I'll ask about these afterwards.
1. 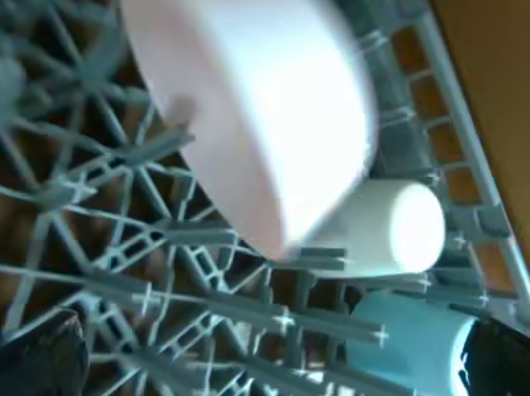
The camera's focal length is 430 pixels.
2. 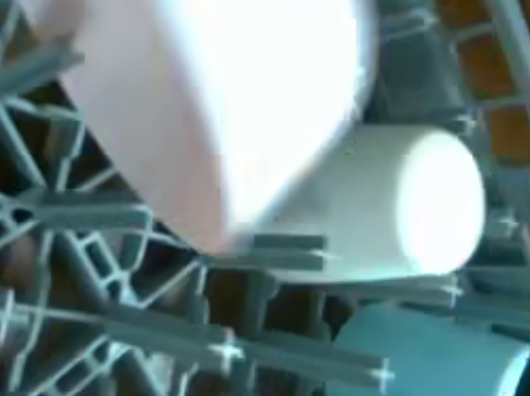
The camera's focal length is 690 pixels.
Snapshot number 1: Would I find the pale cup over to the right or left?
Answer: right
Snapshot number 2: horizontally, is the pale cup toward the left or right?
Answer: right
